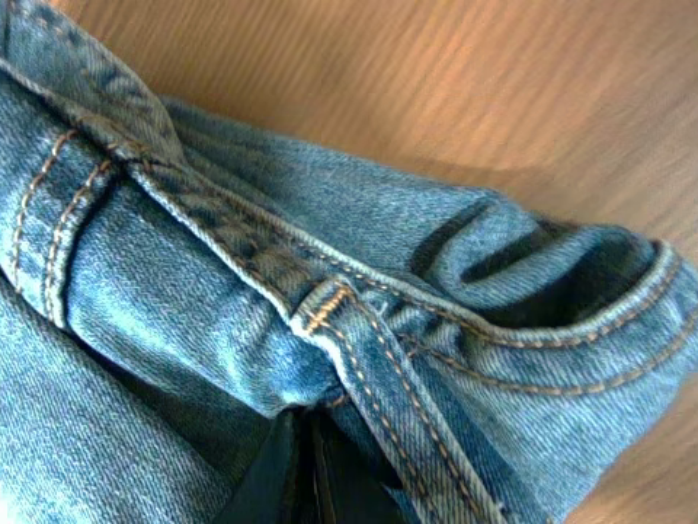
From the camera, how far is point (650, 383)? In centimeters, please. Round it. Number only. 8
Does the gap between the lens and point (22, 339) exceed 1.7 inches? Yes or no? yes
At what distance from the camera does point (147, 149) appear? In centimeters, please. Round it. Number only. 9
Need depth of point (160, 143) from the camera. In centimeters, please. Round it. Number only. 10
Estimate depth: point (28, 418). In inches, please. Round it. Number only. 4
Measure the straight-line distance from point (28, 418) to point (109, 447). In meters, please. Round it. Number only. 0.02
